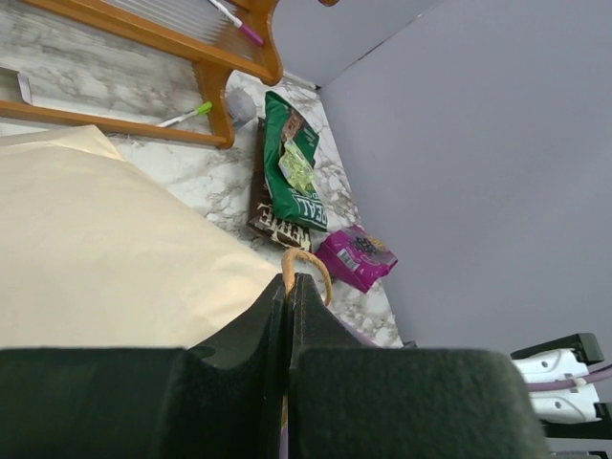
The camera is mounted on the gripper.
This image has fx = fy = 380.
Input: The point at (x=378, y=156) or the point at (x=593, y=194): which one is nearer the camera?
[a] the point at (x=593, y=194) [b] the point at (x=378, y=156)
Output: [a] the point at (x=593, y=194)
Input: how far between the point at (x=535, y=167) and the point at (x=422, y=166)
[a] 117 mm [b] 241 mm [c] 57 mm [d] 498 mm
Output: [b] 241 mm
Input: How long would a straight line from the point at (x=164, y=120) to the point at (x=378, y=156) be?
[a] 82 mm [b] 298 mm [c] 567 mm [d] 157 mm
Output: [c] 567 mm
